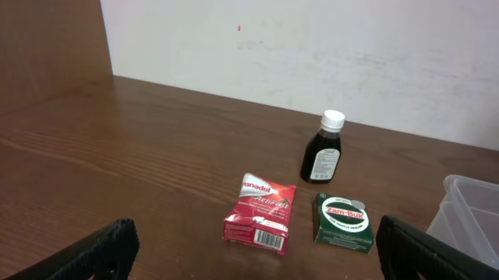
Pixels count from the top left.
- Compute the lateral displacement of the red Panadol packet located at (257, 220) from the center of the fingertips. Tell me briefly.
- 0.007 meters to the right, roughly.
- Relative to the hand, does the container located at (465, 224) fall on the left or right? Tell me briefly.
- The container located at (465, 224)? right.
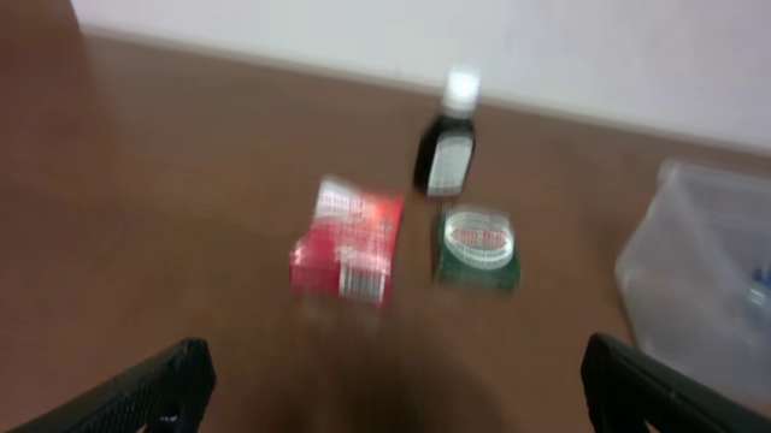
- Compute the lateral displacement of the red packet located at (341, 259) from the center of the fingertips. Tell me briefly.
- 0.031 meters to the left, roughly.
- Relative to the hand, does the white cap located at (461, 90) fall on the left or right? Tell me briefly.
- The white cap located at (461, 90)? right.
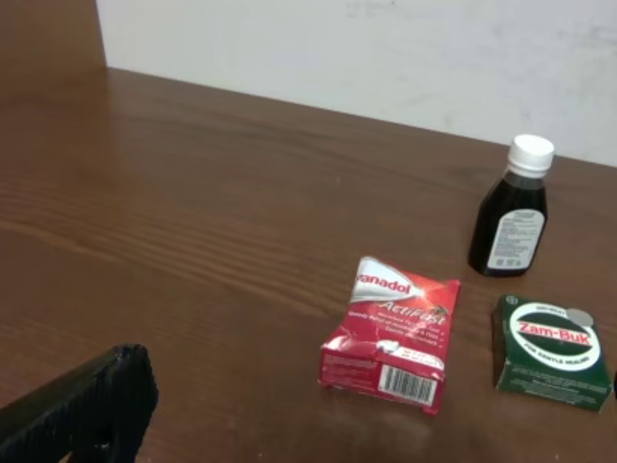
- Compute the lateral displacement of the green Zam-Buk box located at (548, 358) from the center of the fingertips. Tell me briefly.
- 0.103 meters to the right, roughly.
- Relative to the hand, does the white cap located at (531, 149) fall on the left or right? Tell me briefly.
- The white cap located at (531, 149)? right.
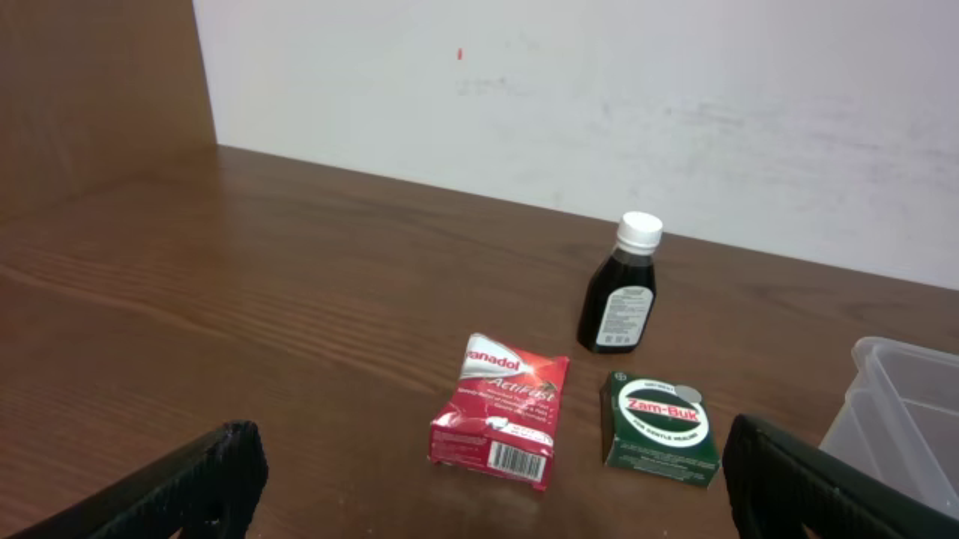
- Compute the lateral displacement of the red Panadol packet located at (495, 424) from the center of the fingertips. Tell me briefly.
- 0.007 meters to the right, roughly.
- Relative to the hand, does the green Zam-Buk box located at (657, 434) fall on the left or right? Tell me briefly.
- The green Zam-Buk box located at (657, 434)? right.
